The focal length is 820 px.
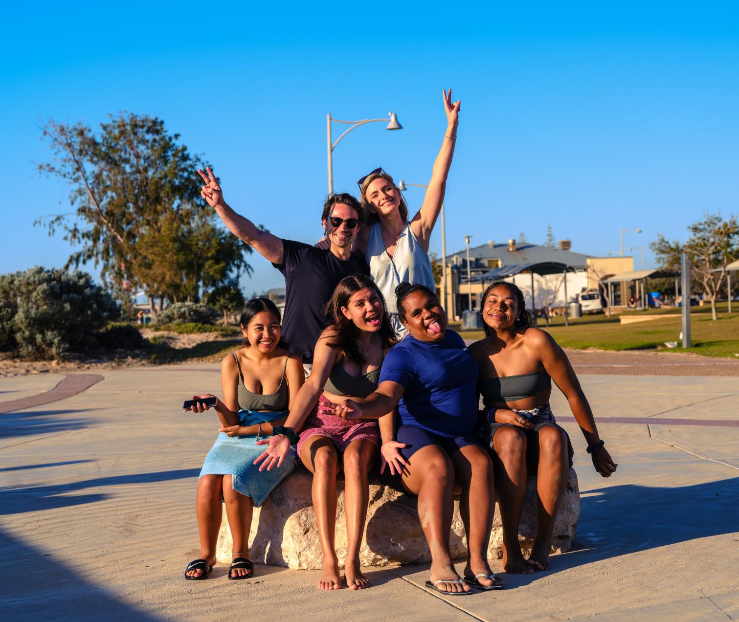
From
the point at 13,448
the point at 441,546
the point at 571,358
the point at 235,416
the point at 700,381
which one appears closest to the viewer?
the point at 441,546

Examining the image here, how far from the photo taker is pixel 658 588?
381 cm

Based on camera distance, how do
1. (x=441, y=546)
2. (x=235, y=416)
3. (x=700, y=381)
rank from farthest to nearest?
(x=700, y=381), (x=235, y=416), (x=441, y=546)

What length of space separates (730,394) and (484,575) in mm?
8821

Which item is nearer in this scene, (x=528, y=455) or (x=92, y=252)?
(x=528, y=455)

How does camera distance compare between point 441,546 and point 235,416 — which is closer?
point 441,546

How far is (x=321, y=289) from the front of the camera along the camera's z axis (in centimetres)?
479

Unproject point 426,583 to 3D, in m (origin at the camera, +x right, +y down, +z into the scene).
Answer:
(0.28, 1.32, 3.96)

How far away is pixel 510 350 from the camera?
181 inches

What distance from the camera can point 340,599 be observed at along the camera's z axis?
378 centimetres

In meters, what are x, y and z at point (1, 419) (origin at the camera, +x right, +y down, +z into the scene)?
(-4.86, 1.44, 10.81)

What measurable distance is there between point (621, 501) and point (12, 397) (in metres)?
11.3

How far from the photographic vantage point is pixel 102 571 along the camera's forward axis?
435 centimetres

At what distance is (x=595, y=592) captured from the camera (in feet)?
12.4

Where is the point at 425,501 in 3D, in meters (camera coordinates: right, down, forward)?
(0.27, 0.92, 3.93)

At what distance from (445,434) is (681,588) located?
132 centimetres

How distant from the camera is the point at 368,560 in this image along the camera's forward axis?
171 inches

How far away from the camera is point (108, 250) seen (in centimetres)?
4485

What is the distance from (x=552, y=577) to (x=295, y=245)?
2336mm

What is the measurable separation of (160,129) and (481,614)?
4345cm

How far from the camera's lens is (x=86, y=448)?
27.5ft

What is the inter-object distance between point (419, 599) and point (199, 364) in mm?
18435

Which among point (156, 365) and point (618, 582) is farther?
point (156, 365)
